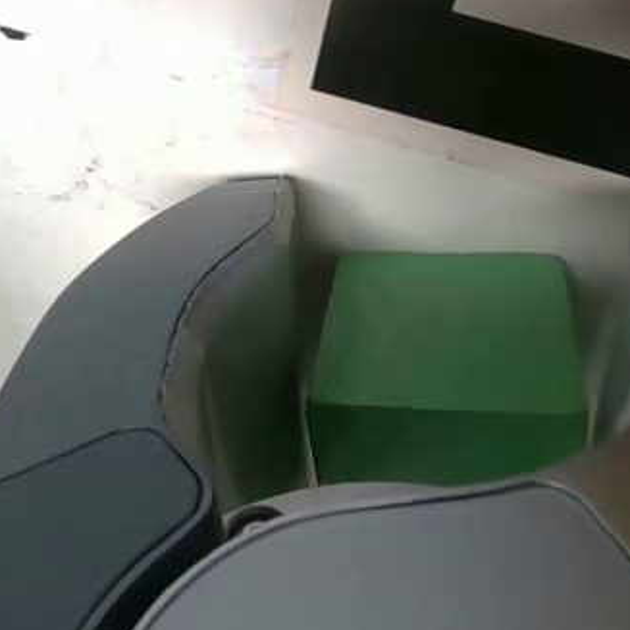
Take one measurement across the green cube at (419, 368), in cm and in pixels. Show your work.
Real size ≈ 3.9 cm
Opposite edges: (317, 367), (581, 371)
Size in pixels = √((581 - 317)² + (371 - 367)²) = 264 px
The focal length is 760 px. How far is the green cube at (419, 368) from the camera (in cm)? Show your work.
Depth = focal length × real size / size in pixels = 760 × 3.9 / 264 = 11.2 cm
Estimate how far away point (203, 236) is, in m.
0.105
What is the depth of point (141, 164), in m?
0.140
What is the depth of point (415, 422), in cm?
11.0
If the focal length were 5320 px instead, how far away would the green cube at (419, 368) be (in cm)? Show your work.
Depth = focal length × real size / size in pixels = 5320 × 3.9 / 264 = 78.6 cm
